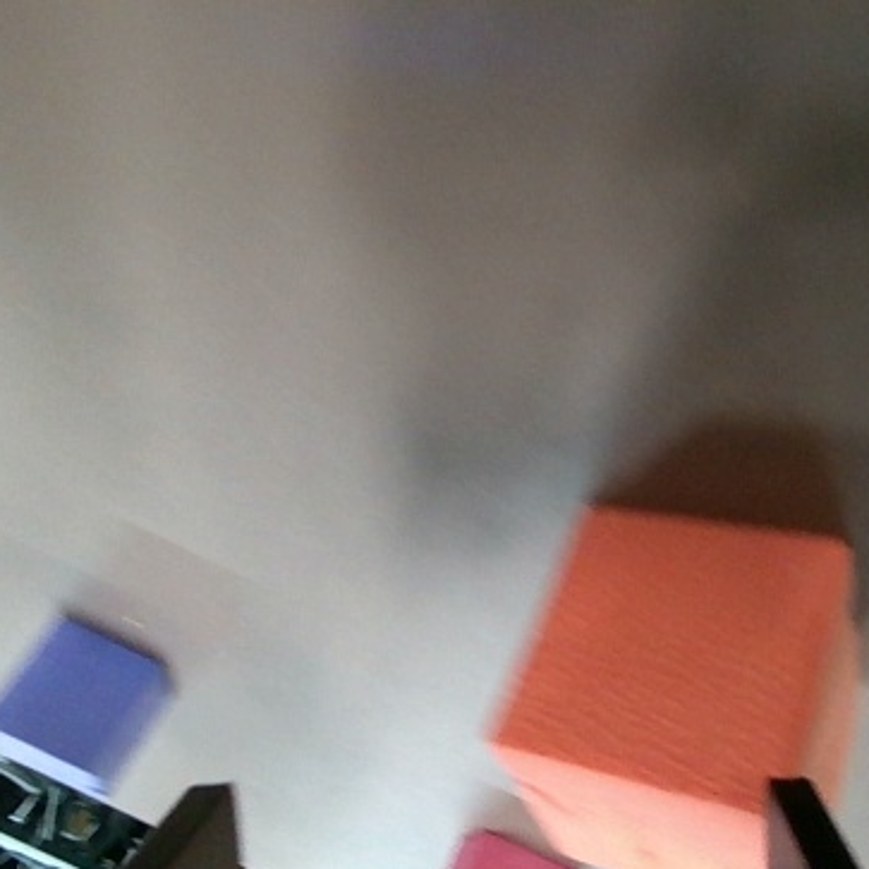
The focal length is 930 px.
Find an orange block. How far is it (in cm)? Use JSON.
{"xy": [693, 688], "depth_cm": 17.1}
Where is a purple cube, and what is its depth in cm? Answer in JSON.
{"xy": [77, 697], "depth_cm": 44.2}
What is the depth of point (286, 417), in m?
0.237
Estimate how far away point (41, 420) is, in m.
0.296
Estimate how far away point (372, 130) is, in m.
0.154
